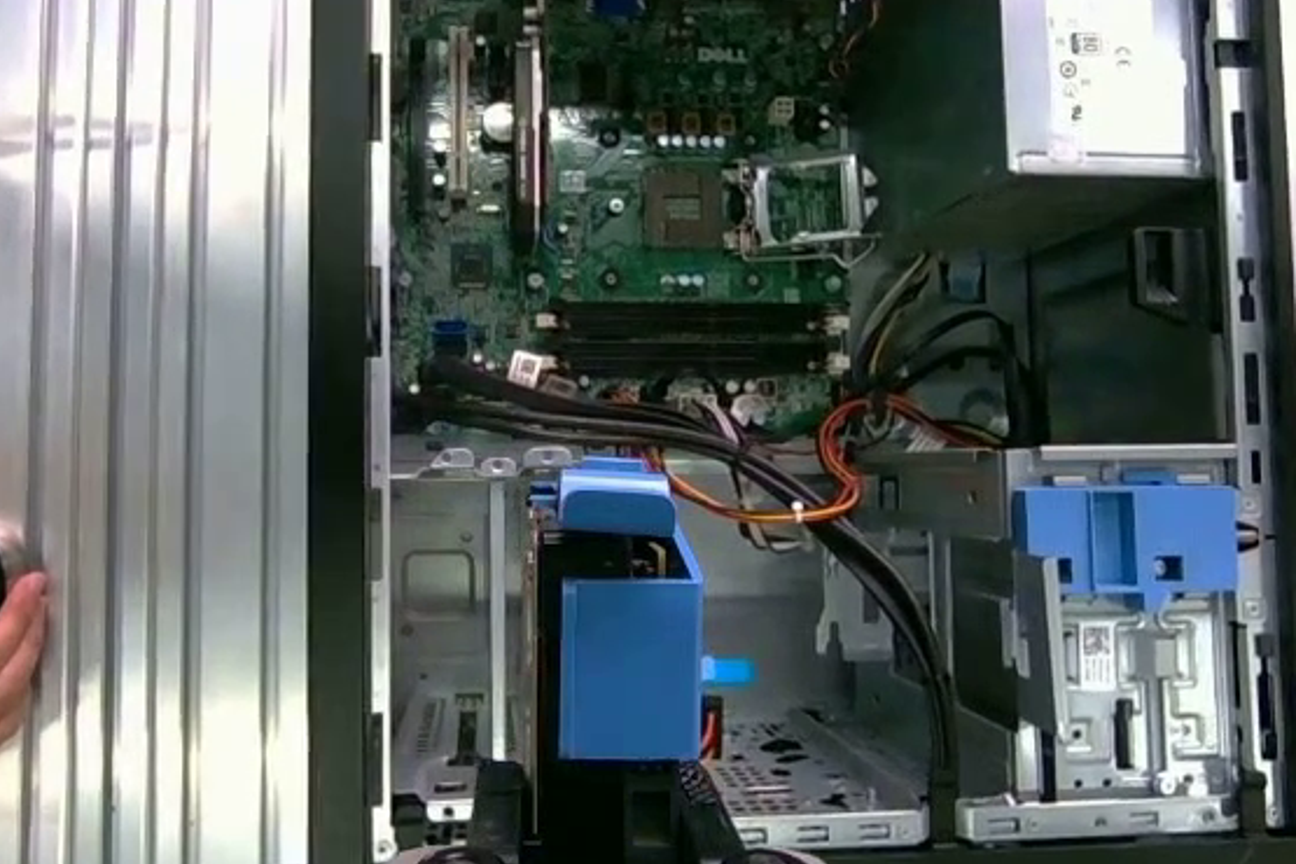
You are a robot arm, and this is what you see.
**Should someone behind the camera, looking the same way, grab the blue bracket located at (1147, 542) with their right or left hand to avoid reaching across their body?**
right

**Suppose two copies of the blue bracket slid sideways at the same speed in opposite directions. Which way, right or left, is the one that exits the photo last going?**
left

